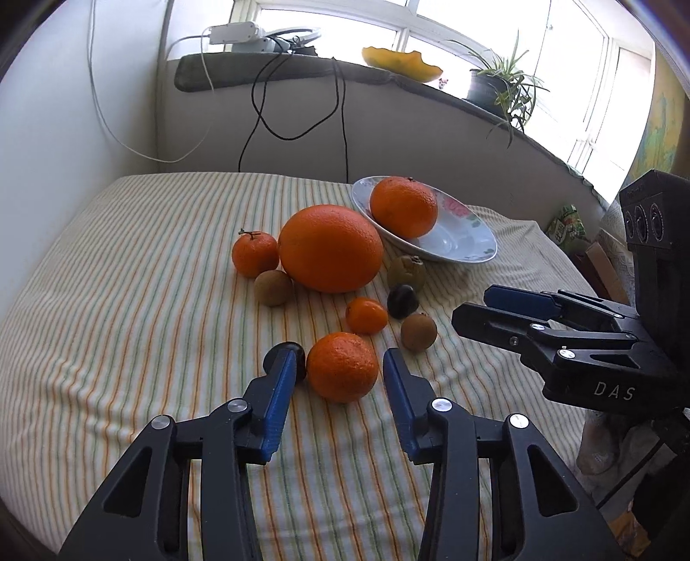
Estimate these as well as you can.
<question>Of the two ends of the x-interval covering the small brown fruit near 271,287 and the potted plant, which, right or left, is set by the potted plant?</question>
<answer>right</answer>
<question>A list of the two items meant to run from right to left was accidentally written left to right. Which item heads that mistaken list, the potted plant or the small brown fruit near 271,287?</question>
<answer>the small brown fruit</answer>
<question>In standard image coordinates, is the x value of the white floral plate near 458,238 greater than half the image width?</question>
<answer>yes</answer>
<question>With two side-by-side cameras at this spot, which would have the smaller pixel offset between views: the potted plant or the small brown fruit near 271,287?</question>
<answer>the potted plant</answer>
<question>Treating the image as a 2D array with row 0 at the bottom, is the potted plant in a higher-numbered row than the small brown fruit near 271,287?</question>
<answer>yes</answer>
